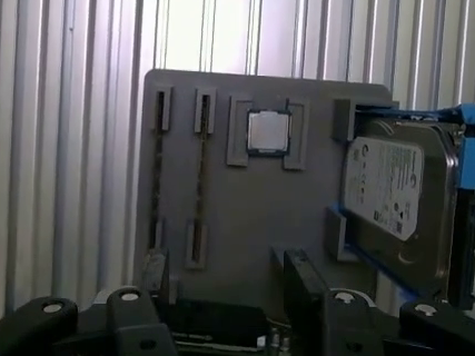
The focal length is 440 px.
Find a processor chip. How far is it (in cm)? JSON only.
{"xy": [267, 132], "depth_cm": 35.6}
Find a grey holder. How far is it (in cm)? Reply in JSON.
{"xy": [261, 221], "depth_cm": 37.1}
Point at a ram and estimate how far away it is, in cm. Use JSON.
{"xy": [200, 180], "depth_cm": 36.8}
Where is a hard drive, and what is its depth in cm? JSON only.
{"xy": [389, 188], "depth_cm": 28.6}
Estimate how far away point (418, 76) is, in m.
0.38
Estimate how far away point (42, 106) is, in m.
0.37
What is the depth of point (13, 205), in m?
0.38
